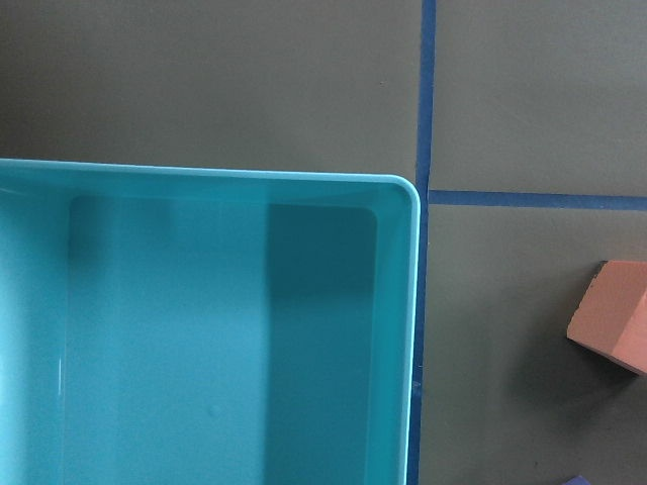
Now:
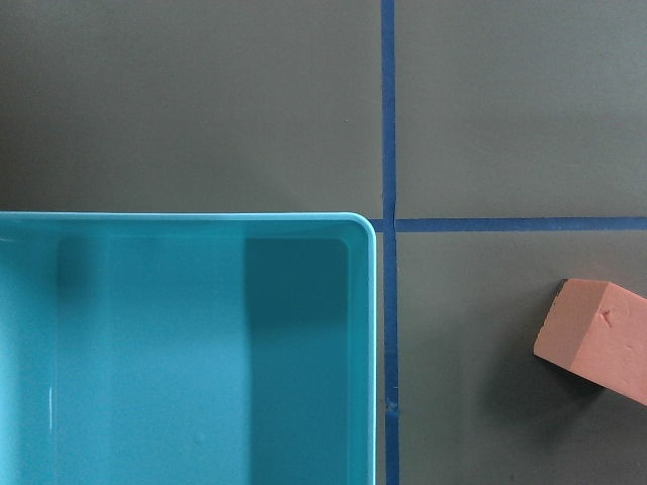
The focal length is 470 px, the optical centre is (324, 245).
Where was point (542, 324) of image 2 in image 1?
[576, 307]
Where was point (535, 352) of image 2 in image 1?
[568, 335]
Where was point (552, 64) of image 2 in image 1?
[604, 30]
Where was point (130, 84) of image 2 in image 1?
[150, 33]
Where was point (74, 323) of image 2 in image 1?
[83, 287]
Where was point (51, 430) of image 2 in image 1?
[57, 398]
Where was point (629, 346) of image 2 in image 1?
out of view
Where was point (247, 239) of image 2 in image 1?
[270, 205]
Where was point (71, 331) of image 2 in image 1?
[80, 296]
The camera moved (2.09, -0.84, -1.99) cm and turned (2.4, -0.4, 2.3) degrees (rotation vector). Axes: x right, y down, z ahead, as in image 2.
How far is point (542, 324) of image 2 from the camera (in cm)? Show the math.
Same point in image 1: (576, 307)
Lens distortion: small
With the camera's turn undone = (576, 307) rotated by (-2.4, 0.4, -2.3) degrees = (584, 317)
Parallax in x = 584 − 542 = 42 px
Pixels from centre = 584 − 324 = 260 px
Depth = (focal length × move right − pixels from centre × move ahead) / parallax = (470 × 2.09 − 260 × (-1.99)) / 42 = (982.3 − (-517.4)) / 42 = 1499.7 / 42 = 35.7 cm
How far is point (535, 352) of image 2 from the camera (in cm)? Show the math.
Same point in image 1: (568, 335)
Lens distortion: small
With the camera's turn undone = (568, 335) rotated by (-2.4, 0.4, -2.3) degrees = (578, 346)
Parallax in x = 578 − 535 = 43 px
Pixels from centre = 578 − 324 = 254 px
Depth = (focal length × move right − pixels from centre × move ahead) / parallax = (470 × 2.09 − 254 × (-1.99)) / 43 = (982.3 − (-505.46)) / 43 = 1487.76 / 43 = 34.6 cm
